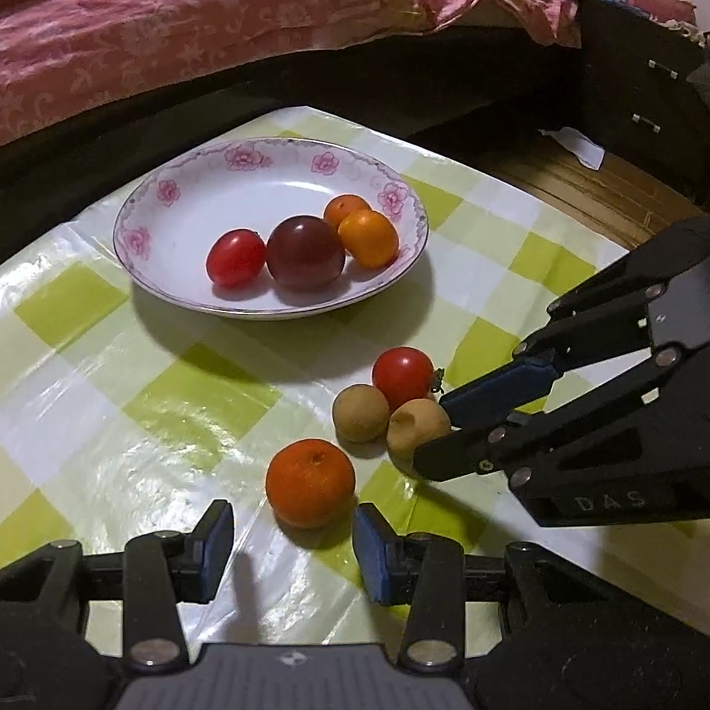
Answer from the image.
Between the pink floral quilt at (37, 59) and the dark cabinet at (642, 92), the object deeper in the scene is the dark cabinet.
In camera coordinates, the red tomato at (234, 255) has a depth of nine inches.
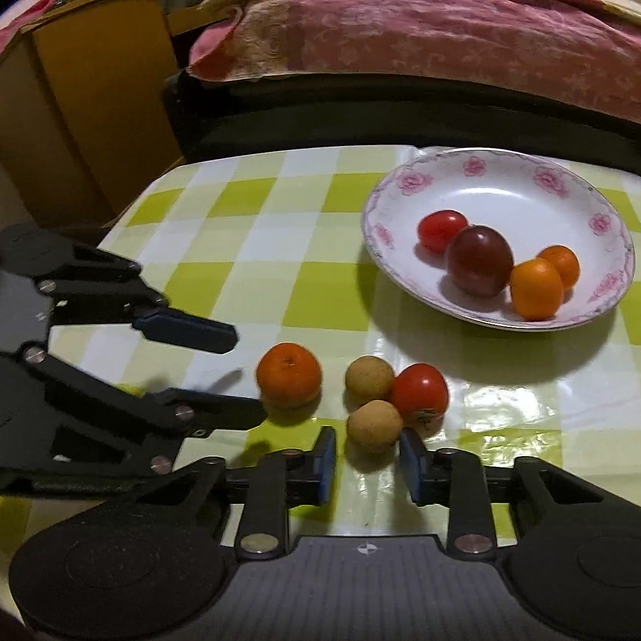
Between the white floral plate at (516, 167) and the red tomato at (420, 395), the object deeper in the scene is the white floral plate.
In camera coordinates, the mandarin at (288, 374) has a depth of seven inches.
